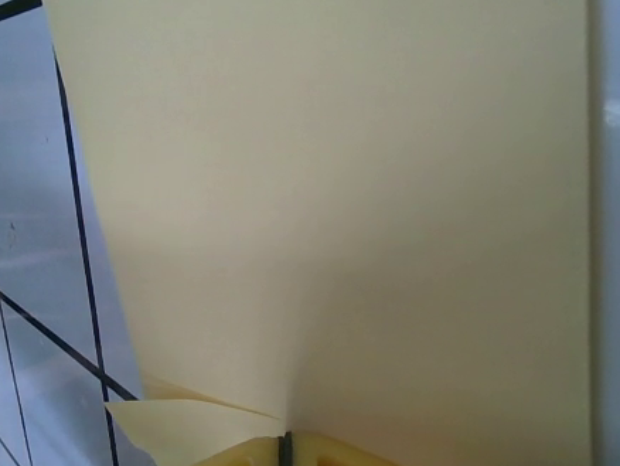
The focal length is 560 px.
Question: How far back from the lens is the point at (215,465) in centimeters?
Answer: 7.6 cm

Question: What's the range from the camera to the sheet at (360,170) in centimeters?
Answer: 7.1 cm

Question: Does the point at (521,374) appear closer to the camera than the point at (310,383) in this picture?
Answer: yep

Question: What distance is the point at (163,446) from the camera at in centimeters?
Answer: 12.6 cm

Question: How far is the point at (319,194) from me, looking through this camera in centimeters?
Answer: 7.7 cm

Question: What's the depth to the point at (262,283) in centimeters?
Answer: 9.0 cm

